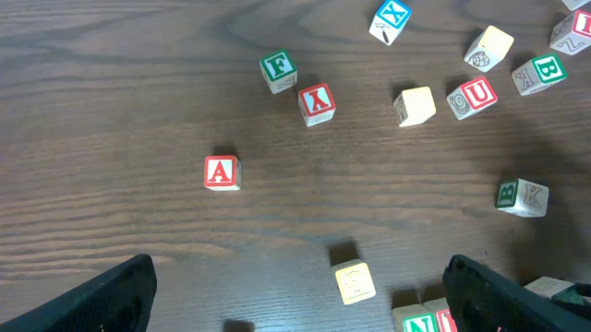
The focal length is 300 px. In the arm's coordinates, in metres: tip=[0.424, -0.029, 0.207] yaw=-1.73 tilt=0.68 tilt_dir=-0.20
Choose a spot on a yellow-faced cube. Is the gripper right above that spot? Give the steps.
Yellow-faced cube: pixel (352, 271)
Going straight down, the gripper lands at: (289, 246)
Gap right in the image ≈ 0.057 m
Gap up in the image ≈ -0.020 m
Image right, in the arm's axes = (cos(yaw), sin(yaw)) = (cos(-1.73), sin(-1.73)) = (-0.159, -0.987)
Image up, in the arm's axes = (-sin(yaw), cos(yaw)) = (0.987, -0.159)
Move = gap right × image right + gap up × image up = 0.057 × (-0.159, -0.987) + (-0.020) × (0.987, -0.159) = (-0.029, -0.053) m
Target = tip + move = (0.424, -0.029) + (-0.029, -0.053) = (0.395, -0.082) m
Distance to move = √((-0.029)² + (-0.053)²) = 0.060 m
Lined up (within 0.02 m)? 0.060 ≥ 0.02, so no
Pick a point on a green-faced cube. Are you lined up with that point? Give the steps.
Green-faced cube: pixel (522, 198)
Going straight down, the gripper lands at: (289, 246)
Gap right in the image ≈ 0.222 m
Gap up in the image ≈ 0.046 m
Image right, in the arm's axes = (cos(yaw), sin(yaw)) = (cos(-1.73), sin(-1.73)) = (-0.159, -0.987)
Image up, in the arm's axes = (-sin(yaw), cos(yaw)) = (0.987, -0.159)
Move = gap right × image right + gap up × image up = 0.222 × (-0.159, -0.987) + 0.046 × (0.987, -0.159) = (0.010, -0.226) m
Target = tip + move = (0.424, -0.029) + (0.010, -0.226) = (0.434, -0.255) m
Distance to move = √(0.010² + (-0.226)²) = 0.226 m
Lined up (within 0.02 m)? 0.226 ≥ 0.02, so no
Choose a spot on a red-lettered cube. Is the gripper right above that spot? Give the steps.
Red-lettered cube: pixel (223, 171)
Going straight down, the gripper lands at: (289, 246)
Gap right in the image ≈ -0.064 m
Gap up in the image ≈ 0.070 m
Image right, in the arm's axes = (cos(yaw), sin(yaw)) = (cos(-1.73), sin(-1.73)) = (-0.159, -0.987)
Image up, in the arm's axes = (-sin(yaw), cos(yaw)) = (0.987, -0.159)
Move = gap right × image right + gap up × image up = -0.064 × (-0.159, -0.987) + 0.070 × (0.987, -0.159) = (0.079, 0.052) m
Target = tip + move = (0.424, -0.029) + (0.079, 0.052) = (0.503, 0.023) m
Distance to move = √(0.079² + 0.052²) = 0.095 m
Lined up (within 0.02 m)? 0.095 ≥ 0.02, so no
